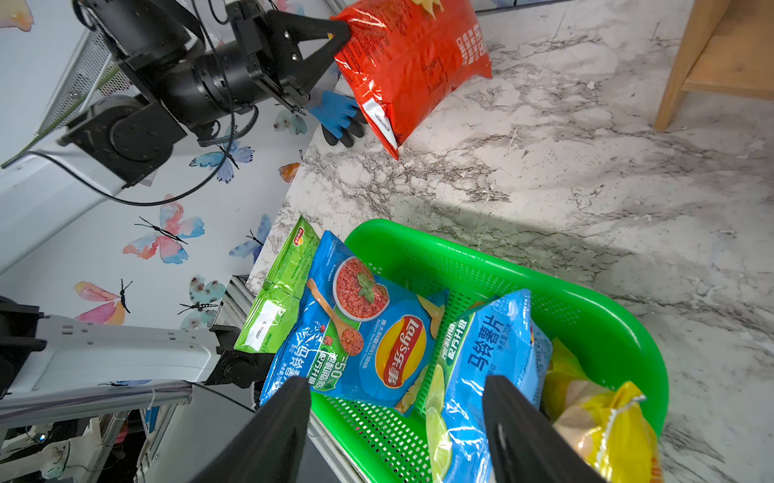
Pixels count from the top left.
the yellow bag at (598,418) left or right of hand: Right.
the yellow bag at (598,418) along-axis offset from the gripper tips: 28 millimeters.
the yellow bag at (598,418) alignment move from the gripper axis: 111 millimeters right, 57 millimeters down.
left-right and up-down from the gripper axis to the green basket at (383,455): 9 millimeters left, 282 millimeters down.
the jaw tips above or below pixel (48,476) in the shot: Above.
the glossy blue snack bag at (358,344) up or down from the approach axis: Down.
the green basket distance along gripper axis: 124 millimeters.
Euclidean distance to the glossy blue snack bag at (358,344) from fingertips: 199 millimeters.
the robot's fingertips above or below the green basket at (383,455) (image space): Above.
